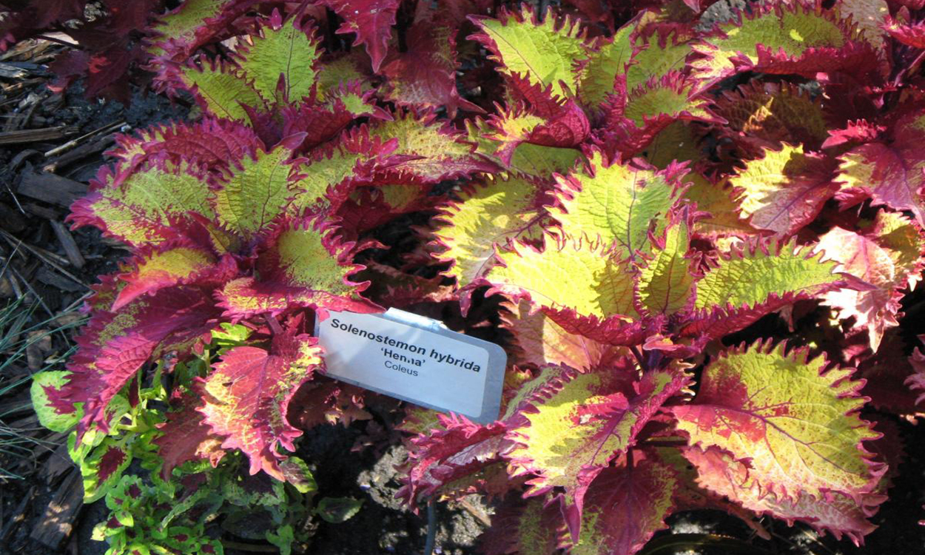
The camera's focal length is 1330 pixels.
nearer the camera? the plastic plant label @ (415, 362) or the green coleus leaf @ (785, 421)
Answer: the green coleus leaf
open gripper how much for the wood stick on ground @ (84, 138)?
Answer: about 0.4 centimetres
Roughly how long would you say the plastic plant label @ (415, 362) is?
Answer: about 8.8 centimetres
